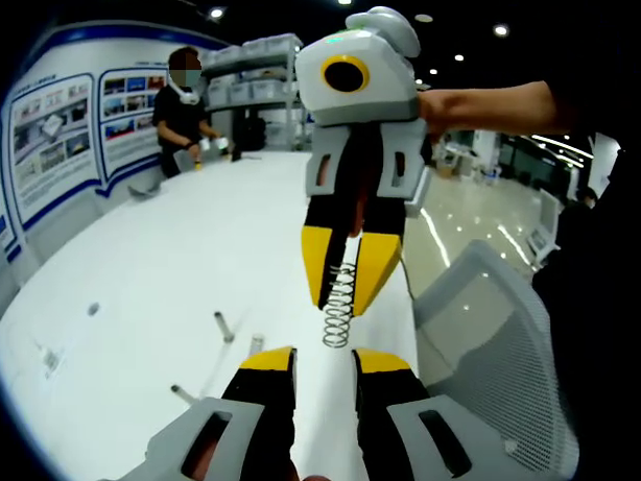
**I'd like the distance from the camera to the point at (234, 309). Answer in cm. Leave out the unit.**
32.7

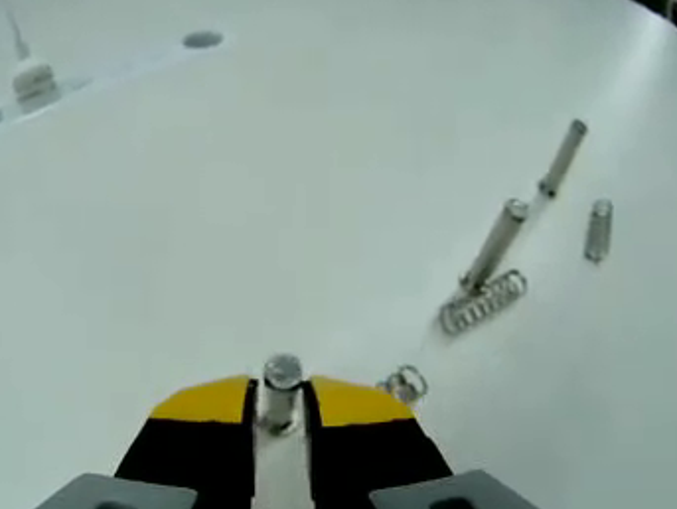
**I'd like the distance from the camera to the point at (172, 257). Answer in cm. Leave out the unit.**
20.2

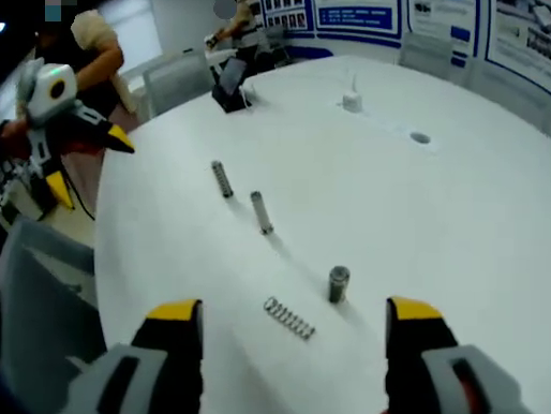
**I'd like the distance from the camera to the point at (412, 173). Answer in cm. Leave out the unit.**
29.0

